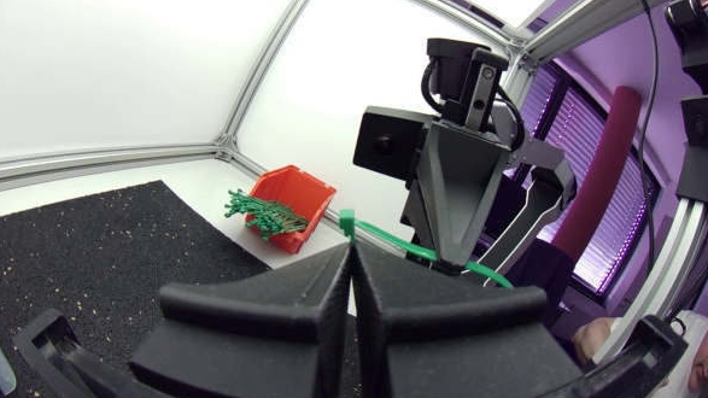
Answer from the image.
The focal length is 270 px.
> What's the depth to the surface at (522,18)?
51.1 cm
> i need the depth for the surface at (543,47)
52.1 cm
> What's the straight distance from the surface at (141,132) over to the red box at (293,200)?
44.1 cm
